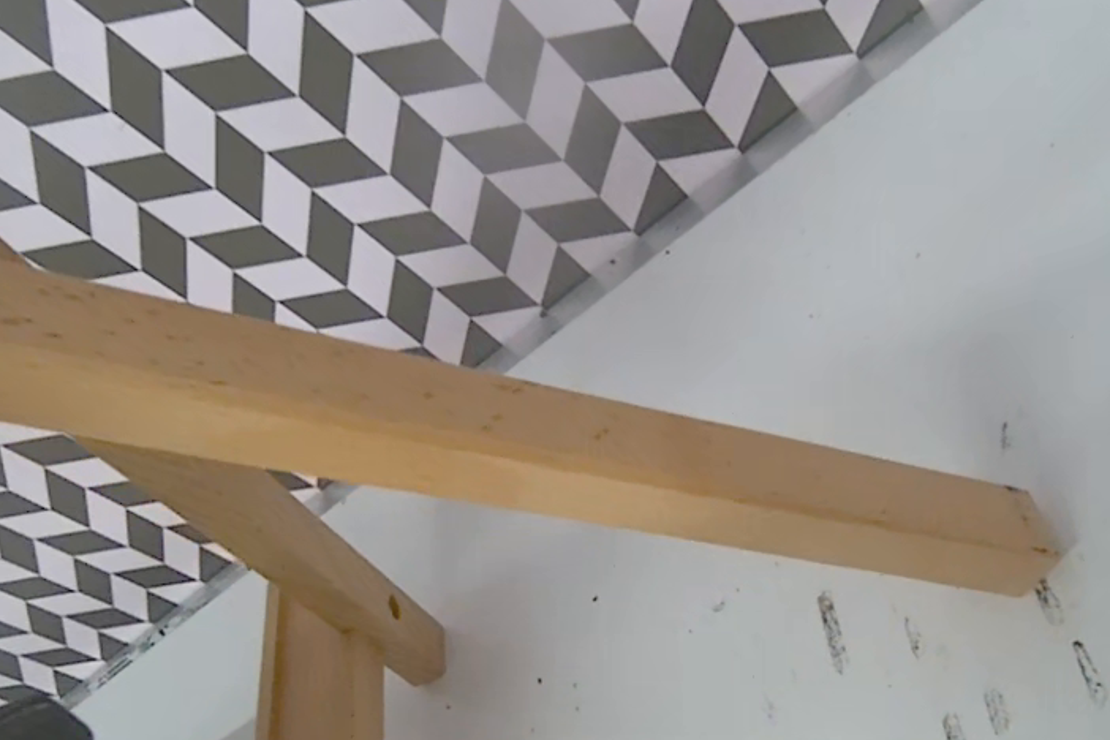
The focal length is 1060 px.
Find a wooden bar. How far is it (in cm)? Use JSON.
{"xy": [22, 347], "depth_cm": 15.1}
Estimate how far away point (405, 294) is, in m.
0.419
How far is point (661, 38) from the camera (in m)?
0.352
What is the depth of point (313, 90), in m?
0.355
